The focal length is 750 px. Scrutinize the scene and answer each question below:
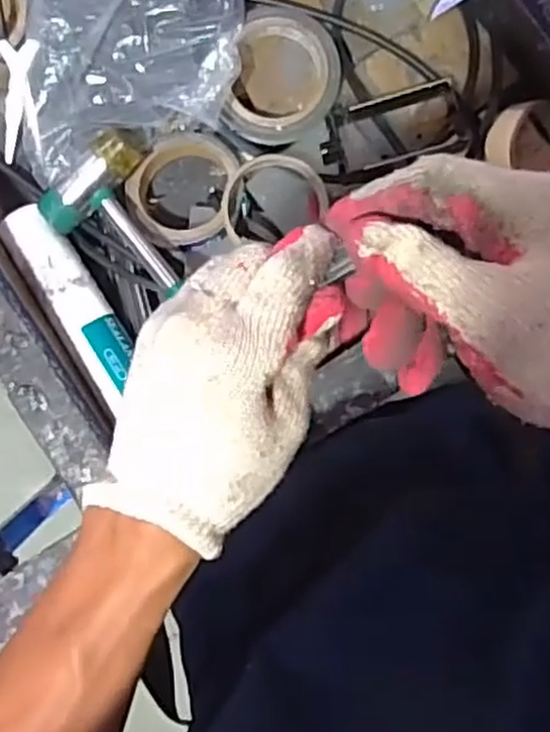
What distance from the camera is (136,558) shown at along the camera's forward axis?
0.33 m

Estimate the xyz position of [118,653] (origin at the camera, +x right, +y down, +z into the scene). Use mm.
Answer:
(-69, 125, 341)

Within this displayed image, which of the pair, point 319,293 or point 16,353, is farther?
point 16,353

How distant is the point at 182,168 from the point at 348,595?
42.7 cm

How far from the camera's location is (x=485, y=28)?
59.2 centimetres

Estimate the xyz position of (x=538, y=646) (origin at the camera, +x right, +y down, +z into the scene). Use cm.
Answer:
(9.6, 10.1, 29.7)

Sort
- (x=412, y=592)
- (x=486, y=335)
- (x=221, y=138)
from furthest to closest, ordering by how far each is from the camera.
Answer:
1. (x=221, y=138)
2. (x=412, y=592)
3. (x=486, y=335)

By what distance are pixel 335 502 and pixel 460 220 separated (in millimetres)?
194

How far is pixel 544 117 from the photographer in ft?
2.04

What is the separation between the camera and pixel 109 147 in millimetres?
579

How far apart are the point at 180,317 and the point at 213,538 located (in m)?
0.10

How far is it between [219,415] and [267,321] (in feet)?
0.14

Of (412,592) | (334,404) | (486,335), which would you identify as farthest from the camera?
(334,404)

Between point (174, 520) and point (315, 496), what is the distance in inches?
5.70

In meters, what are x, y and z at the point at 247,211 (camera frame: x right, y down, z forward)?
(-0.023, -0.131, 0.624)

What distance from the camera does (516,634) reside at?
304 millimetres

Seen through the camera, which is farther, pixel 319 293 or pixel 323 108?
pixel 323 108

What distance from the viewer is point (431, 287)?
1.006 feet

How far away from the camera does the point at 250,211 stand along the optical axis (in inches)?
24.63

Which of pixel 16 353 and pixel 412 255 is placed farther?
pixel 16 353

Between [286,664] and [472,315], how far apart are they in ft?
0.53

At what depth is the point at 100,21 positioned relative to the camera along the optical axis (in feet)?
1.87

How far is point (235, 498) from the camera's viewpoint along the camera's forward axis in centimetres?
33.0
